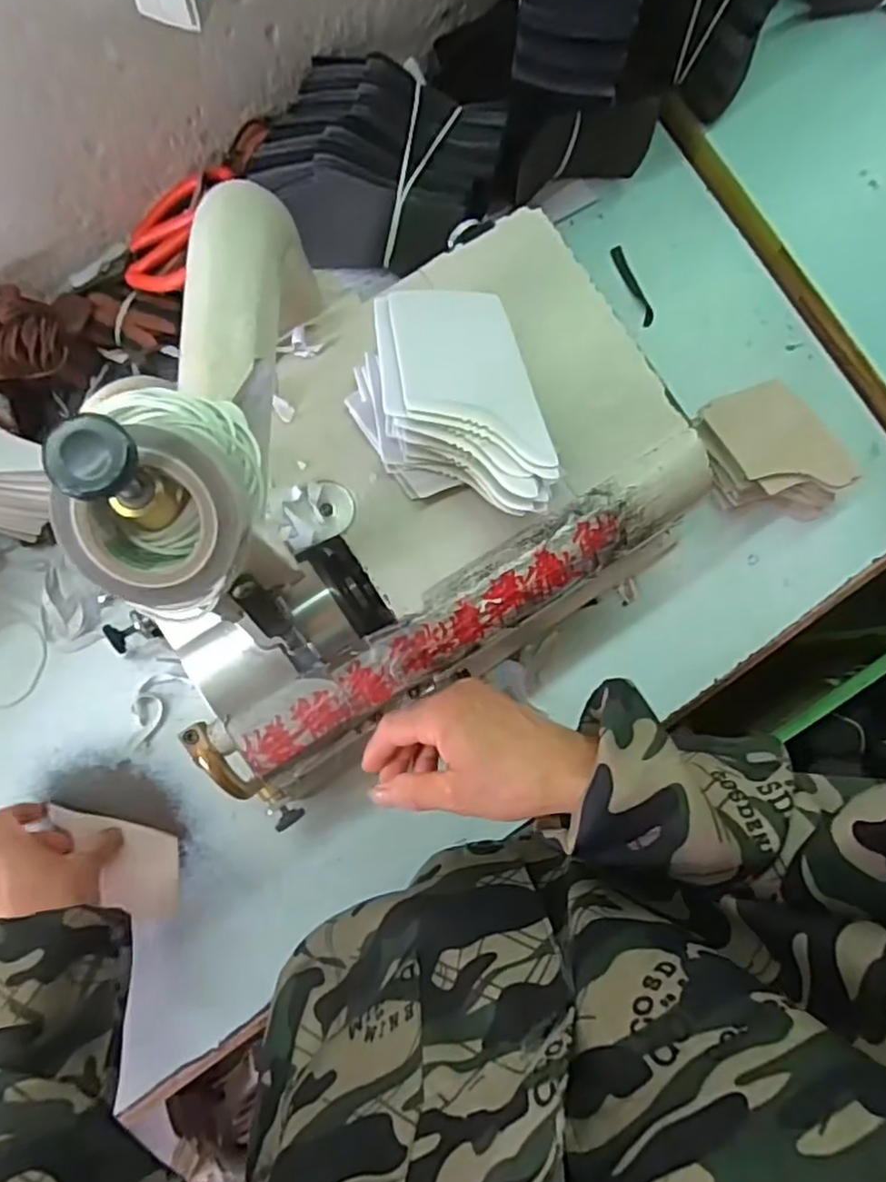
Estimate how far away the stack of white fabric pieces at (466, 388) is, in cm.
39.3
